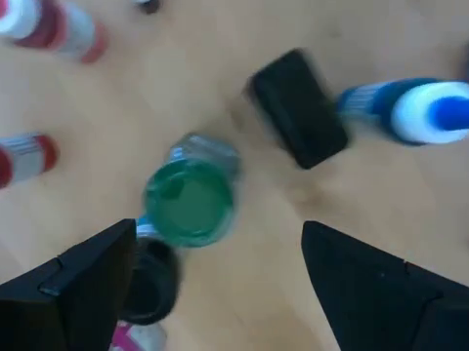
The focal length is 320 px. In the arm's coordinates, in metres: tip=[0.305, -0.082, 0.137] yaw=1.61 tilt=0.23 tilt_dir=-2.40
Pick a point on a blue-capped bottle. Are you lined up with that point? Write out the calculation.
Blue-capped bottle: pixel (420, 108)
Where the gripper would land: (222, 205)
Gap right in the picture: about 0.088 m
Gap up in the picture: about 0.044 m
Picture right, in the arm's axes = (cos(yaw), sin(yaw)) = (cos(1.61), sin(1.61)) = (-0.039, 0.999)
Picture up, in the arm's axes = (-sin(yaw), cos(yaw)) = (-0.999, -0.039)
Move = gap right * picture right + gap up * picture up = 0.088 * (-0.039, 0.999) + 0.044 * (-0.999, -0.039) = (-0.047, 0.086) m
Goal = tip + move = (0.305, -0.082) + (-0.047, 0.086) = (0.258, 0.004) m
Length of the move = sqrt((-0.047)^2 + 0.086^2) = 0.098 m
Lined up (within 0.02 m)? 0.098 >= 0.02, so no
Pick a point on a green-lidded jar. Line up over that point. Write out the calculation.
Green-lidded jar: pixel (191, 199)
Where the gripper would land: (222, 205)
Gap right in the picture: about -0.015 m
Gap up in the picture: about 0.003 m
Picture right, in the arm's axes = (cos(yaw), sin(yaw)) = (cos(1.61), sin(1.61)) = (-0.039, 0.999)
Picture up, in the arm's axes = (-sin(yaw), cos(yaw)) = (-0.999, -0.039)
Move = gap right * picture right + gap up * picture up = -0.015 * (-0.039, 0.999) + 0.003 * (-0.999, -0.039) = (-0.002, -0.015) m
Goal = tip + move = (0.305, -0.082) + (-0.002, -0.015) = (0.303, -0.097) m
Length of the move = sqrt((-0.002)^2 + (-0.015)^2) = 0.015 m
Already lined up (within 0.02 m)? 0.015 < 0.02, so yes
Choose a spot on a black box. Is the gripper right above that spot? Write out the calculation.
Black box: pixel (298, 108)
Where the gripper would land: (222, 205)
Gap right in the picture: about 0.037 m
Gap up in the picture: about 0.045 m
Picture right, in the arm's axes = (cos(yaw), sin(yaw)) = (cos(1.61), sin(1.61)) = (-0.039, 0.999)
Picture up, in the arm's axes = (-sin(yaw), cos(yaw)) = (-0.999, -0.039)
Move = gap right * picture right + gap up * picture up = 0.037 * (-0.039, 0.999) + 0.045 * (-0.999, -0.039) = (-0.046, 0.035) m
Goal = tip + move = (0.305, -0.082) + (-0.046, 0.035) = (0.259, -0.047) m
Length of the move = sqrt((-0.046)^2 + 0.035^2) = 0.058 m
Lined up (within 0.02 m)? 0.058 >= 0.02, so no
